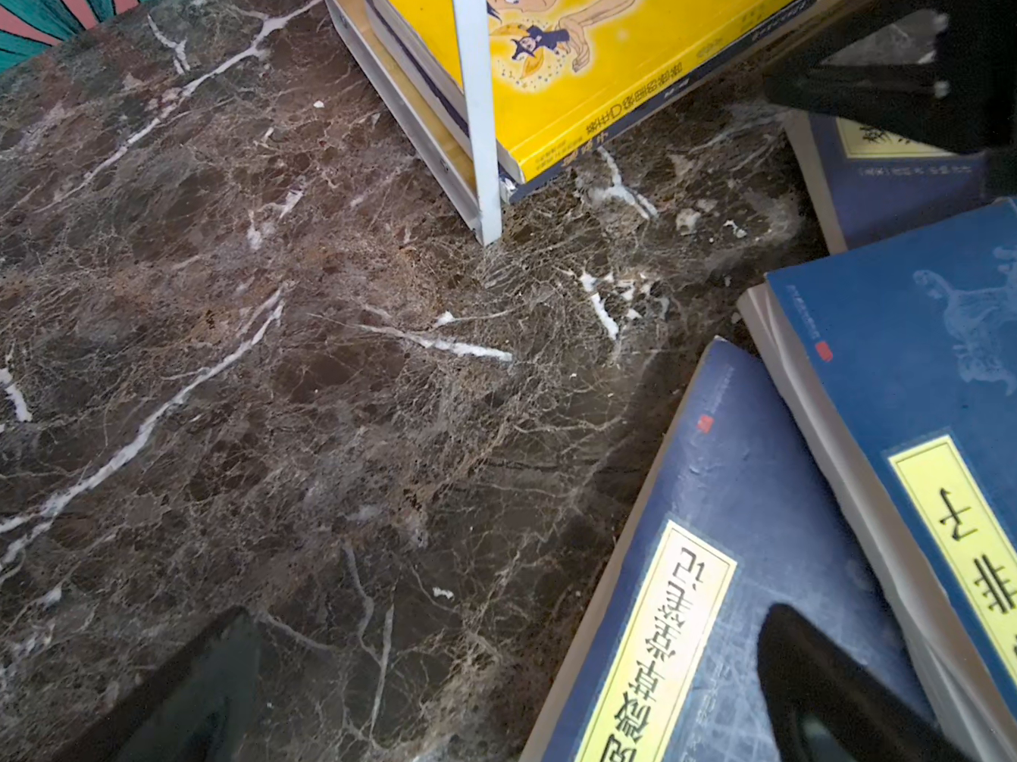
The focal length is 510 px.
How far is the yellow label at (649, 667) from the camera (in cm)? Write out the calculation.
Real span ≈ 3.0 cm
Endpoints: (616, 655), (691, 683)
Span in the image = √((691 − 616)² + (683 − 655)²) = 80 px
Depth = focal length × real span / span in the image = 510 × 3.0 / 80 = 19.1 cm
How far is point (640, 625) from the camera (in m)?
0.19
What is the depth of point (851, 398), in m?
0.19
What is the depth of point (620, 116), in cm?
24.9
